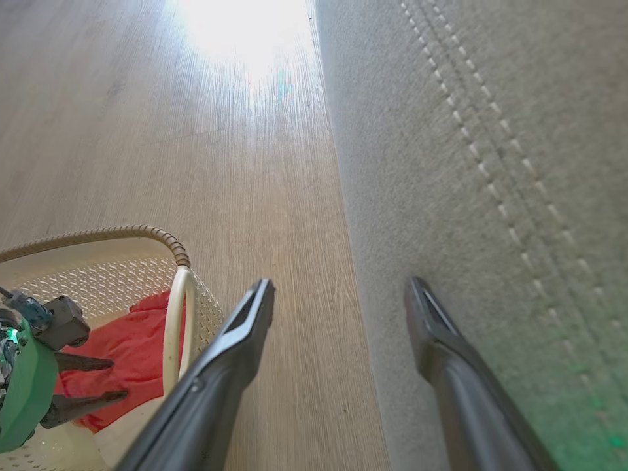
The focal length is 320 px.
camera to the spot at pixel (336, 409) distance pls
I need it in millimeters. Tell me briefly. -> The spot at pixel (336, 409) has a depth from the camera of 361 mm.
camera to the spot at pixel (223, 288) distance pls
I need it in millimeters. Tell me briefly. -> The spot at pixel (223, 288) has a depth from the camera of 461 mm.
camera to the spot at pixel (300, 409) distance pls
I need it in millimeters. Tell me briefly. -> The spot at pixel (300, 409) has a depth from the camera of 369 mm.
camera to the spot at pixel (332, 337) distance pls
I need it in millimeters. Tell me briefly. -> The spot at pixel (332, 337) has a depth from the camera of 401 mm.
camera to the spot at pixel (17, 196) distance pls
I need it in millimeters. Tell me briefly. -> The spot at pixel (17, 196) has a depth from the camera of 664 mm.
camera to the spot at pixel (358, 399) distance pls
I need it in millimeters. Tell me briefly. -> The spot at pixel (358, 399) has a depth from the camera of 363 mm.
